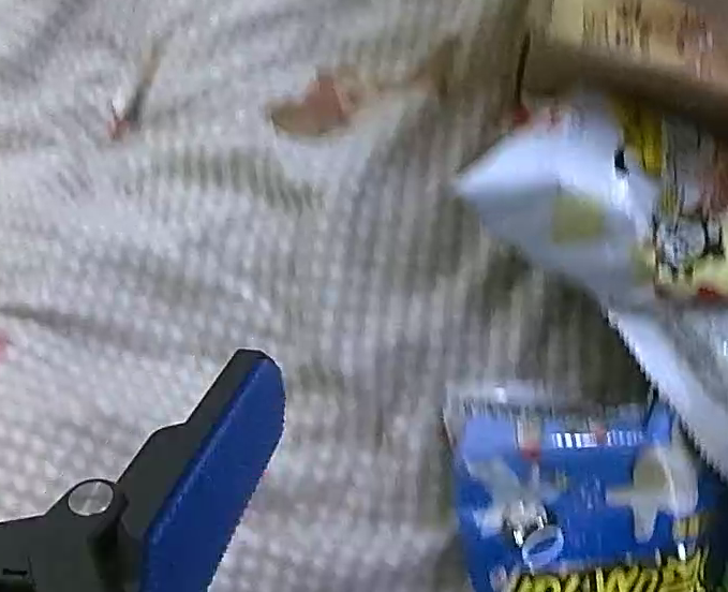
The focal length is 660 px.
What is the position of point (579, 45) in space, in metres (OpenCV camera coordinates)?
(0.056, -0.066, 0.160)

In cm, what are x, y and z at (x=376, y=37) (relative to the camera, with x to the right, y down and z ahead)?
(0.3, -10.6, 25.8)

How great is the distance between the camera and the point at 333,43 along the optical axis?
260 mm

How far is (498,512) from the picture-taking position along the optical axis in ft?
0.584

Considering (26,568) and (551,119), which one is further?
(551,119)

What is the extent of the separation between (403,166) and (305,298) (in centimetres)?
5.7

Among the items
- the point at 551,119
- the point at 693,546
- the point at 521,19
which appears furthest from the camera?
the point at 521,19

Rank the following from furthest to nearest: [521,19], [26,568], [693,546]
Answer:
1. [521,19]
2. [693,546]
3. [26,568]

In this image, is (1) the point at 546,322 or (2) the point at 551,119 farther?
(1) the point at 546,322

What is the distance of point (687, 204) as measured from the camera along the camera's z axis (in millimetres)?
183

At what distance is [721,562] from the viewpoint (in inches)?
6.03

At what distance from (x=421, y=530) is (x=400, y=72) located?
17.0 centimetres

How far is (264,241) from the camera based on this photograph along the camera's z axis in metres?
0.235

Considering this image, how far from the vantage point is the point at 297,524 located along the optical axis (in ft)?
0.675

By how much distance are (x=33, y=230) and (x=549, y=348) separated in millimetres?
193

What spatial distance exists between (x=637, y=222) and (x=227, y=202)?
14.5 centimetres

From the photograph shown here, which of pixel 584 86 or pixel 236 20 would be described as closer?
pixel 584 86

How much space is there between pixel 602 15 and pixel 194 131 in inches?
6.33

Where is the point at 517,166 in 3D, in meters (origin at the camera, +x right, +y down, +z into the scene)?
(0.040, -0.034, 0.170)

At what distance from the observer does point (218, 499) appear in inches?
3.62

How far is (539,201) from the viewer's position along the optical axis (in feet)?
0.558

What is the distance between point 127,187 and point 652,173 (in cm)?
19.4

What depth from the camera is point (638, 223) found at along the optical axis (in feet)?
0.555
